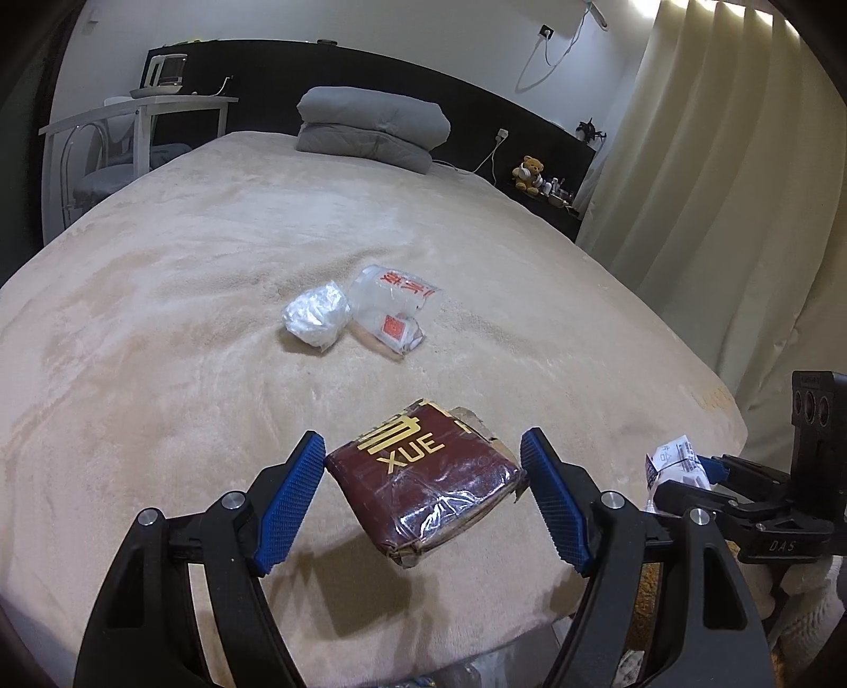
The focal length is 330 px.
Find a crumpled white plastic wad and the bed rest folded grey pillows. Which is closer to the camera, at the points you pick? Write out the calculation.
Crumpled white plastic wad: pixel (316, 315), depth ≈ 26.0 cm
Bed rest folded grey pillows: pixel (370, 127), depth ≈ 114.4 cm
Comparison: 26.0 < 114.4
Closer: crumpled white plastic wad
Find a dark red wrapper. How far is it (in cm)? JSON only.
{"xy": [423, 476], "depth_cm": 9.5}
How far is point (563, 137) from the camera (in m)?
1.771
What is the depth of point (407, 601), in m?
0.158
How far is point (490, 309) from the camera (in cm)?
42.1
